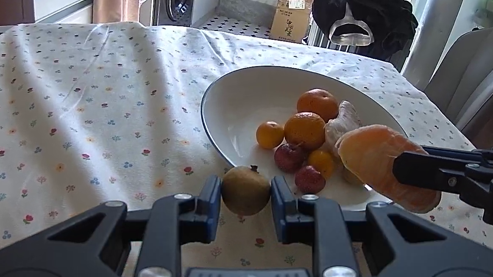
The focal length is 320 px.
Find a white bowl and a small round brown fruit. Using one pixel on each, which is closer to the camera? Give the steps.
White bowl: at (249, 96), depth ≈ 32.8 cm
Small round brown fruit: at (245, 189), depth ≈ 14.3 cm
Depths: 14.3 < 32.8
Closer: small round brown fruit
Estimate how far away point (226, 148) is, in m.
0.25
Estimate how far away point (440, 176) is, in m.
0.14
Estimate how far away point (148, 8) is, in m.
1.54
